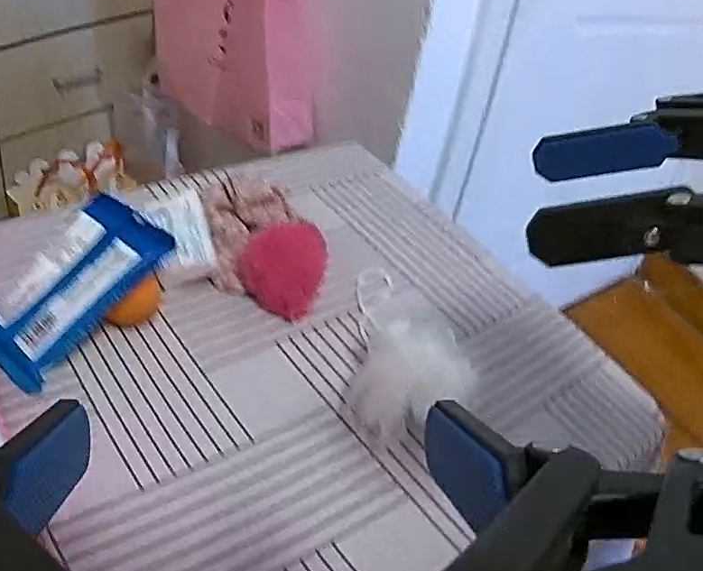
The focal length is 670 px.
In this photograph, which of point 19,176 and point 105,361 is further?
point 19,176

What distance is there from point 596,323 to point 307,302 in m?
1.304

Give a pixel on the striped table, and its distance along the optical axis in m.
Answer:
(206, 490), 0.351 m

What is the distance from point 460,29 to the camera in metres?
0.782

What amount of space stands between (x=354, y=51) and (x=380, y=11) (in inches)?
3.01

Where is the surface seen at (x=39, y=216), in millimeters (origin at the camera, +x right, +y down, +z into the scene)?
(-241, -53, 482)

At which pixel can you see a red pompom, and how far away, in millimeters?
(281, 265), 443 millimeters

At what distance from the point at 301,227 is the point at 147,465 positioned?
0.625ft

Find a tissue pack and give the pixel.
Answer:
(181, 224)

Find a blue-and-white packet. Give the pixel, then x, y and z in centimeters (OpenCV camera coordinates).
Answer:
(69, 290), at (-17.0, 0.4, 38.4)

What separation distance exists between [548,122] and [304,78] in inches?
15.43

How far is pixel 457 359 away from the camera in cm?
40.2

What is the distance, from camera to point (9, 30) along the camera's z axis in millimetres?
1000

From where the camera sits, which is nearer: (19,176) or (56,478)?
(56,478)

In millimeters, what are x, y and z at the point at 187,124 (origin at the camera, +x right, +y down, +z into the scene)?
(-305, -304, 1217)

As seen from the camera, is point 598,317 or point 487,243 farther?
point 598,317

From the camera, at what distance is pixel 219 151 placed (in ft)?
3.917

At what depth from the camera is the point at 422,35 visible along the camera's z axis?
75.9 centimetres

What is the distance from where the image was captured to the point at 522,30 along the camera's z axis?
0.845m

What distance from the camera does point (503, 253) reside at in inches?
47.31

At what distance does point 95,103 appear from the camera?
1235 millimetres

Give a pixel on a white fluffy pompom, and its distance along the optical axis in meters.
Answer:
(410, 373), 0.388 meters

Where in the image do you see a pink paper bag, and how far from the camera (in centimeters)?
(231, 50), 93.3 centimeters
